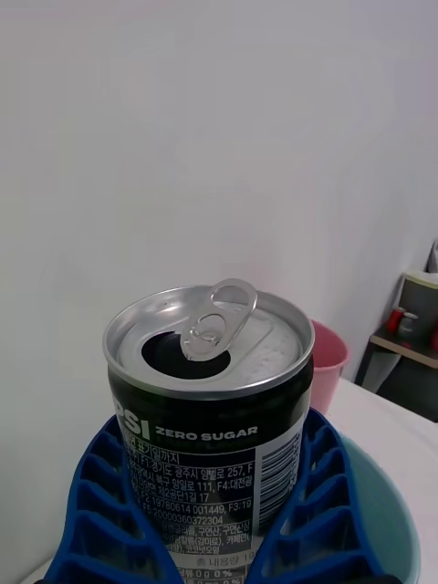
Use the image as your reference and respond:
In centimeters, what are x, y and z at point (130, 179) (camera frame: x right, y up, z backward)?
(-7.2, 9.5, -29.8)

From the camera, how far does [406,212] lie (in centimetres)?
117.1

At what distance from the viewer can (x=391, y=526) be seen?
23.5 cm

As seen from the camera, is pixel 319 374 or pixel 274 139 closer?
pixel 319 374

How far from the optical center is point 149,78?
279mm

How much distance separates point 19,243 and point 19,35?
12.3cm

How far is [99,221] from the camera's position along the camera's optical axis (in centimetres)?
28.8

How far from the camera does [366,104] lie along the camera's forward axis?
62.7 cm

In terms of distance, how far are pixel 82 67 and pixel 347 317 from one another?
36.41 inches

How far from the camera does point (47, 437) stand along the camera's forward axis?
0.32m

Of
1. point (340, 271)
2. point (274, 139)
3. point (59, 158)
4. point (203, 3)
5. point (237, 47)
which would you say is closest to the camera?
point (59, 158)

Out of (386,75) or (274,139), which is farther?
(386,75)

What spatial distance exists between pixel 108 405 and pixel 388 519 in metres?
0.26

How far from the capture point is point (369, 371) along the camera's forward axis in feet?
5.01

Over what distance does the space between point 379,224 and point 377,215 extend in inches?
2.15

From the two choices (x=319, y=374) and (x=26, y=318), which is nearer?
(x=26, y=318)

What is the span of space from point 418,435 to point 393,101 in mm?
667

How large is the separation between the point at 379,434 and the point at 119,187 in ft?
2.08

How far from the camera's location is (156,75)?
11.14 inches

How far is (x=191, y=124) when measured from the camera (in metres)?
0.33

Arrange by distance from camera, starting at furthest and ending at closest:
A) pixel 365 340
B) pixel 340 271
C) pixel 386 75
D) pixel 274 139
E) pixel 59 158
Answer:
pixel 365 340 > pixel 340 271 > pixel 386 75 > pixel 274 139 > pixel 59 158

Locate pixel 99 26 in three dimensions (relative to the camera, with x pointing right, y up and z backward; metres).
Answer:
(-0.079, 0.179, -0.237)

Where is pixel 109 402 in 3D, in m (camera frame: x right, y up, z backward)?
(-0.112, -0.112, -0.368)
